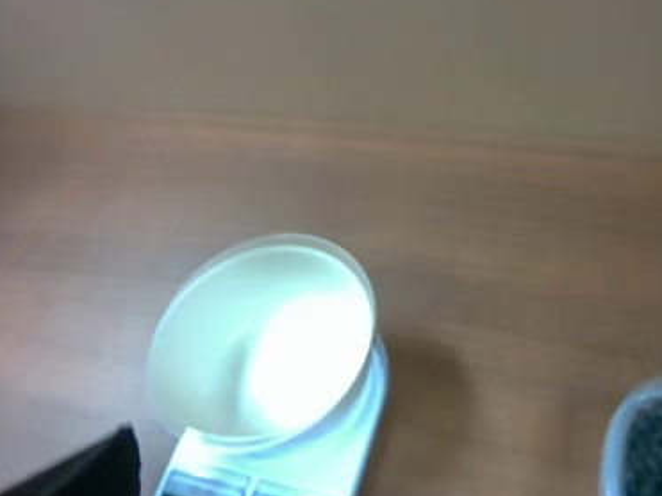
Query: how far is the spot at (43, 77) from the spot at (156, 411) in real life
Give it in mm.
Result: about 549 millimeters
Query: I want to know how far the spot at (248, 423) is from the camera. Give it in mm.
Result: about 464 millimeters
Query: Is the spot at (514, 195) nearer to the camera than the spot at (484, 329), or the other way round?
Result: the spot at (484, 329)
Query: How far apart are the spot at (186, 354) and the spot at (514, 195) in real space, point to point? Give it in mm.
Result: about 347 millimeters
Query: Camera-wise, the spot at (43, 77) or the spot at (156, 411), which is closer?
Result: the spot at (156, 411)
Query: Give me the depth of the spot at (511, 277). Give it in mm.
Result: about 519 millimeters
Query: For this image, determine the depth of the spot at (186, 354). Give it in mm.
Result: about 467 millimeters
